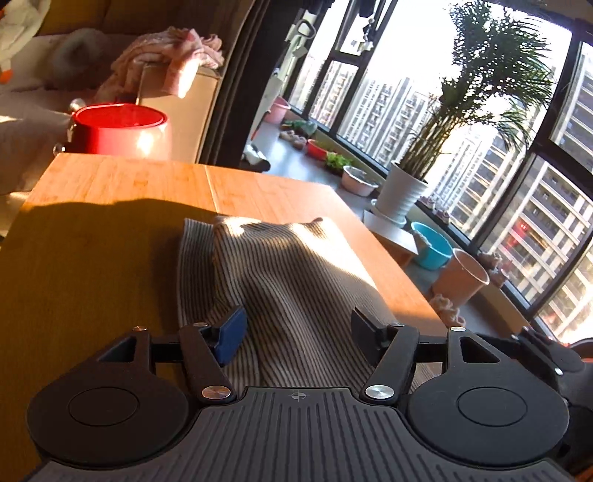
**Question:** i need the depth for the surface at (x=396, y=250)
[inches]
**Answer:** 51.9 inches

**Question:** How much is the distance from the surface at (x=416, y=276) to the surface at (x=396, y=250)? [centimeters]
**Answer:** 38.2 centimeters

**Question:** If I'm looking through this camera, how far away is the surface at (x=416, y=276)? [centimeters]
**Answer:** 157.5 centimeters

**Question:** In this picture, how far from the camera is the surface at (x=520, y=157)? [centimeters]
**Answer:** 136.4 centimeters

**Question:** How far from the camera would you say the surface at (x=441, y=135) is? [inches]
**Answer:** 64.7 inches

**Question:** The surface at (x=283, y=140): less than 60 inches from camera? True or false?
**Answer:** false

